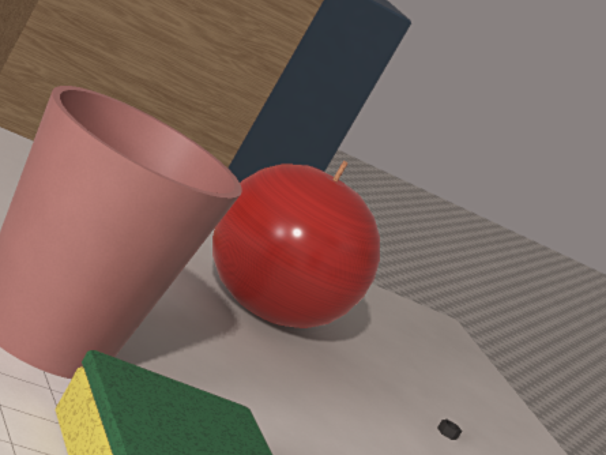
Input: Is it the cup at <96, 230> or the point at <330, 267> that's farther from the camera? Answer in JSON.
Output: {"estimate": "point at <330, 267>"}
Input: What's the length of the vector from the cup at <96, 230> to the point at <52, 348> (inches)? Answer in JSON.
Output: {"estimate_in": 1.9}
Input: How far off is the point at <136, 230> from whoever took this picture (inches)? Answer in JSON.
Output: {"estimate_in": 22.4}
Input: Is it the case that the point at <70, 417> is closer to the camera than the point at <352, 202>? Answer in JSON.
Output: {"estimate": true}
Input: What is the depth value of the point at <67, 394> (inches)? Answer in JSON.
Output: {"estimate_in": 21.9}
